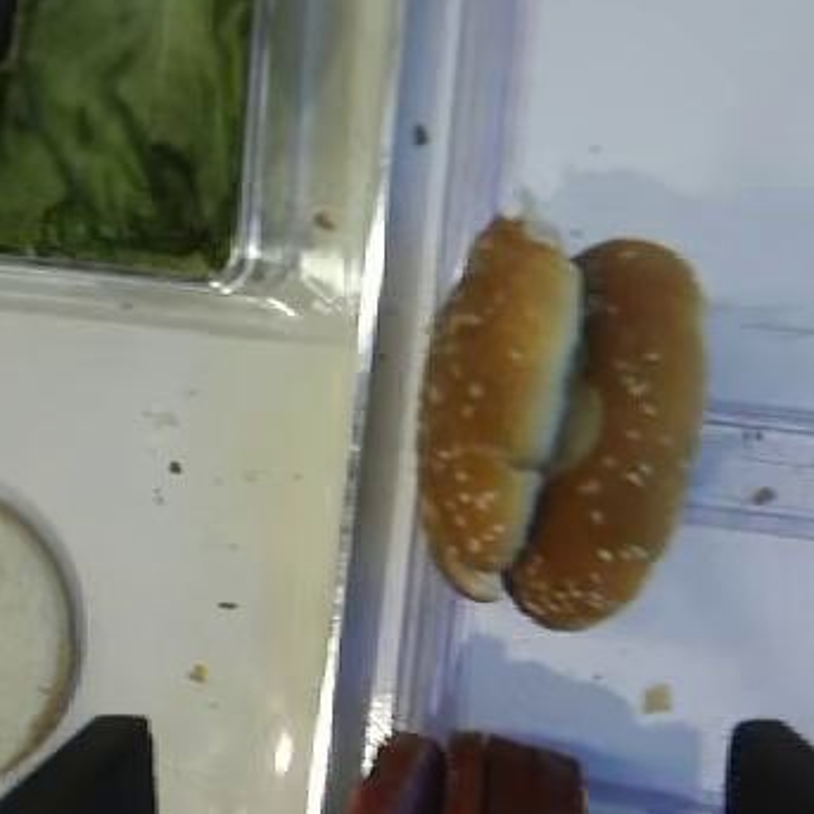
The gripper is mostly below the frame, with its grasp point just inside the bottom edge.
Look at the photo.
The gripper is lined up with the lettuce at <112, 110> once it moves 85 mm left and 54 mm up.
